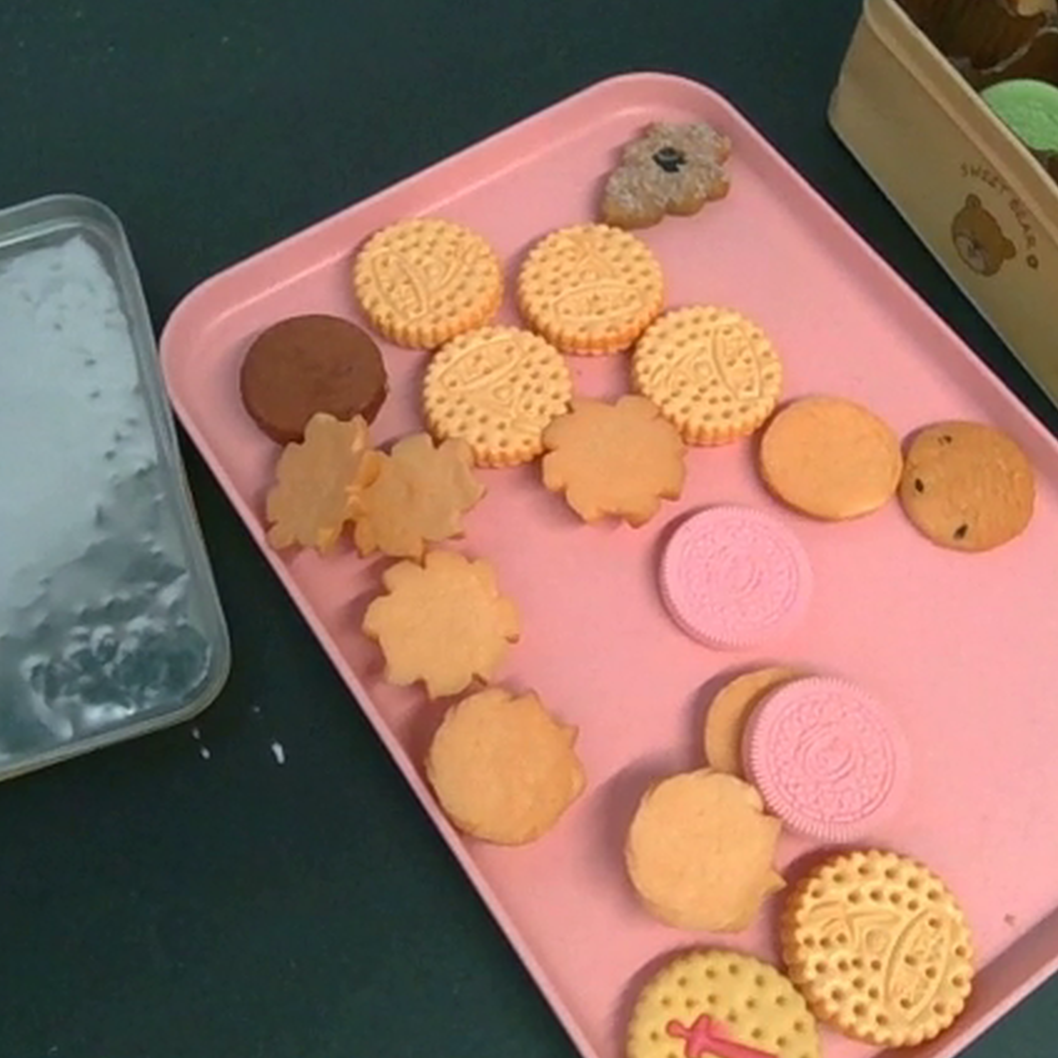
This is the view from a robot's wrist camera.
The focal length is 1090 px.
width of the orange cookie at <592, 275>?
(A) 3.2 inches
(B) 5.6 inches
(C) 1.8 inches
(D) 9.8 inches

C

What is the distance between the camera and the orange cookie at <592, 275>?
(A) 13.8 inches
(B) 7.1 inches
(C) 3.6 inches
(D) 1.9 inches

A

